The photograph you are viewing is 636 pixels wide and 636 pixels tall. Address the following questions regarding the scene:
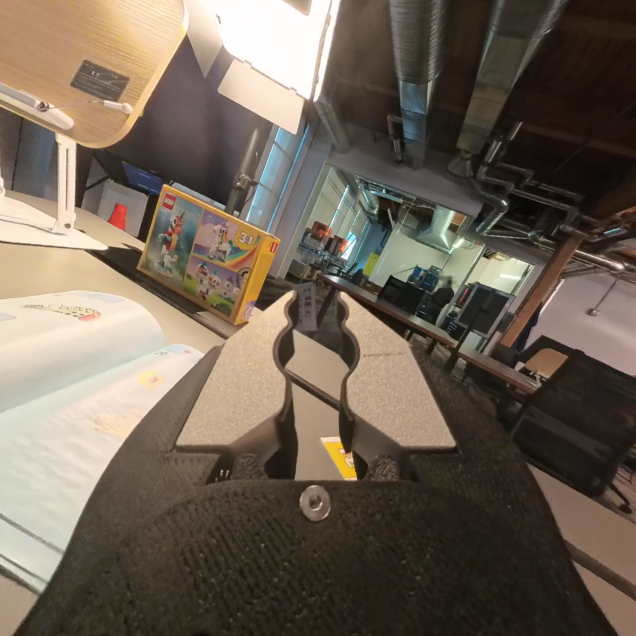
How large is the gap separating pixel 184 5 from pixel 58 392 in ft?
1.571

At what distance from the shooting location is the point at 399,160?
14.273 feet

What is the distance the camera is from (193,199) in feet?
1.279

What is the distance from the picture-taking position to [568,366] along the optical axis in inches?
55.52

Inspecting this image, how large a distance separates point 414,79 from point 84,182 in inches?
115.92

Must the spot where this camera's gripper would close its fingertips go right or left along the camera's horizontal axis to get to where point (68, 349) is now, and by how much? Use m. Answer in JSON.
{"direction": "left", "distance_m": 0.174}

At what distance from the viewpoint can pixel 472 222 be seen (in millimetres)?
4623

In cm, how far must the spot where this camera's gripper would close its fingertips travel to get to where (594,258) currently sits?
567.0

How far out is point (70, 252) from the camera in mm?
383

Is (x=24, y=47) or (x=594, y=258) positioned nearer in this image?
(x=24, y=47)

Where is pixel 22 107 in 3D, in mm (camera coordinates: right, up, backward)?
(-361, 258, -327)

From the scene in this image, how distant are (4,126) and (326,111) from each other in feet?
11.129

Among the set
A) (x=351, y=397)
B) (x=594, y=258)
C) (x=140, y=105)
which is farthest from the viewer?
(x=594, y=258)

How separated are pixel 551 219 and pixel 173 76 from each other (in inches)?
204.94

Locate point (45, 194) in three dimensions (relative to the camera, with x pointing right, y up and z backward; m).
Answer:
(-2.011, 0.910, -1.967)

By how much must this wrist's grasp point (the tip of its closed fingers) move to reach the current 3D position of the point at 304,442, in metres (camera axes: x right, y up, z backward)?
(-0.011, -0.122, -0.078)

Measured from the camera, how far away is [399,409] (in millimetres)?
72

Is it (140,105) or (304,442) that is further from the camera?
(140,105)

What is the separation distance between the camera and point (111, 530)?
0.050 metres

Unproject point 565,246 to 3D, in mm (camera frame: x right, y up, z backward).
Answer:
(3636, 1052, -3914)

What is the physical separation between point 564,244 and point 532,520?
5391 millimetres

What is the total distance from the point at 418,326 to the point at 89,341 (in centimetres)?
201.3

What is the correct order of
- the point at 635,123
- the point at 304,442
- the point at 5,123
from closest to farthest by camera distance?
the point at 304,442, the point at 5,123, the point at 635,123

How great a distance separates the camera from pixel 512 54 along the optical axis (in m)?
2.043

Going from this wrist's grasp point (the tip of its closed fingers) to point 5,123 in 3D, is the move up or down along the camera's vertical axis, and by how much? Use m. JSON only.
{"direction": "up", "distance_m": 1.371}

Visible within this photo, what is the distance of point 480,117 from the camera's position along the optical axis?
2.814m
